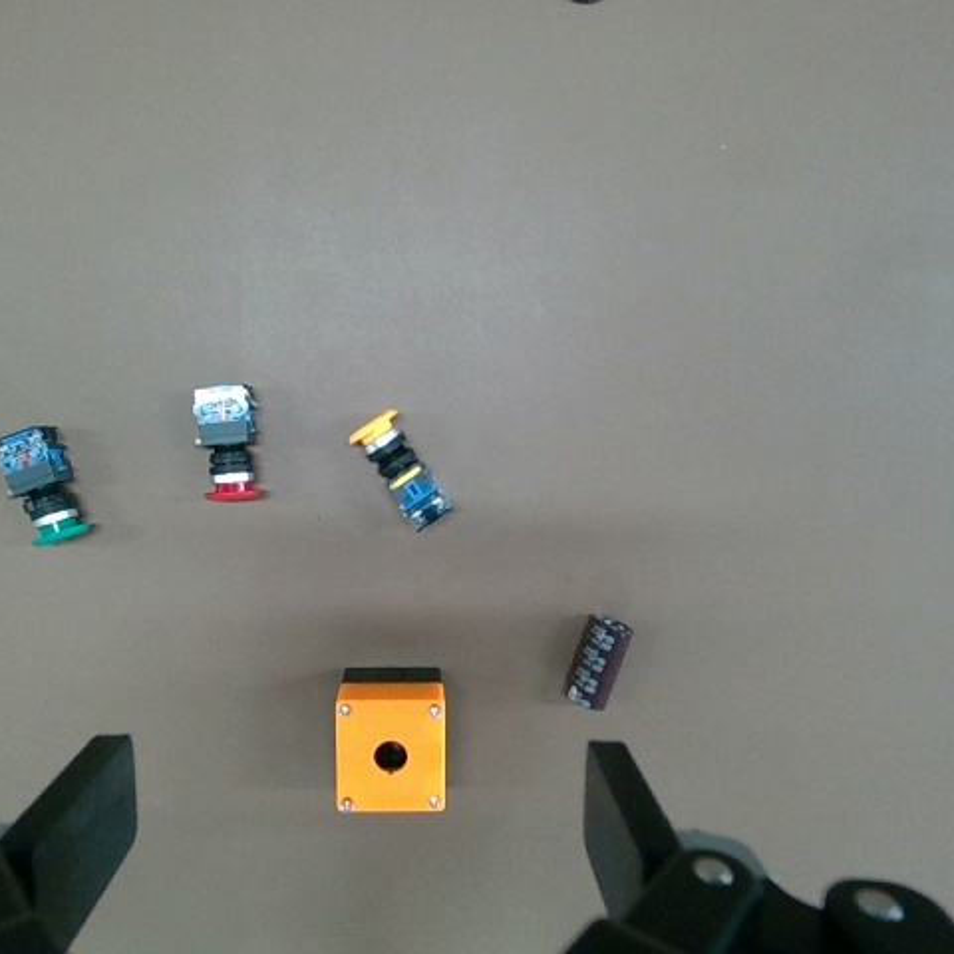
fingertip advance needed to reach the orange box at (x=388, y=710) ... 0.328 meters
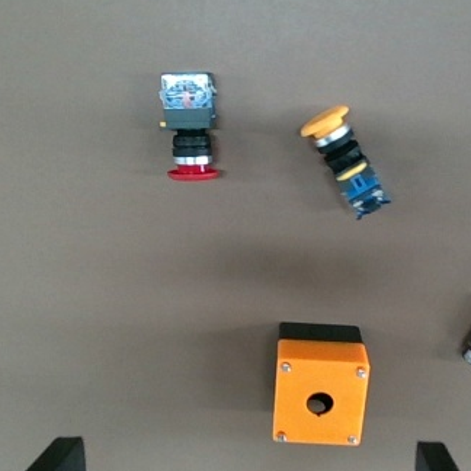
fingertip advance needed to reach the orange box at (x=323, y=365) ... 0.268 meters
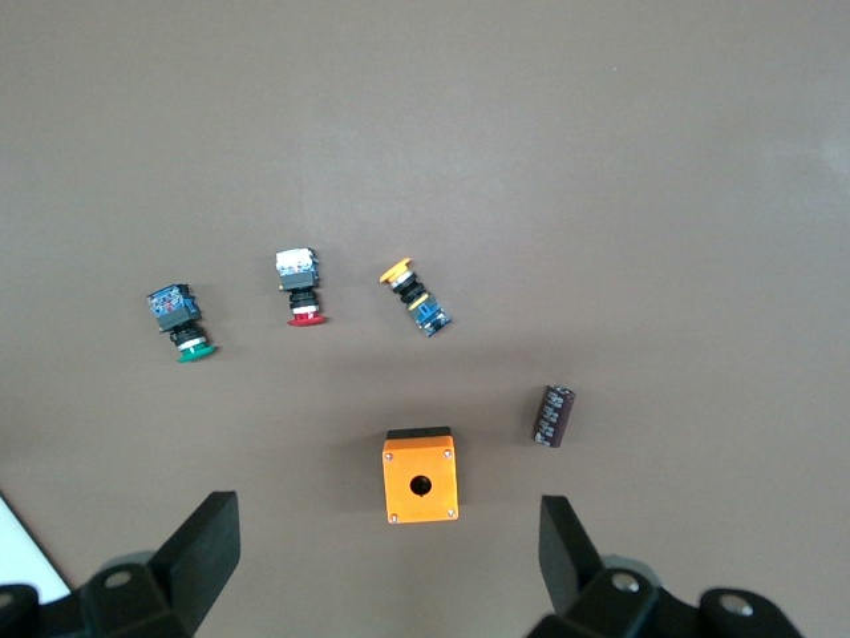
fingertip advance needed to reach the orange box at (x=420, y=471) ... 0.339 meters
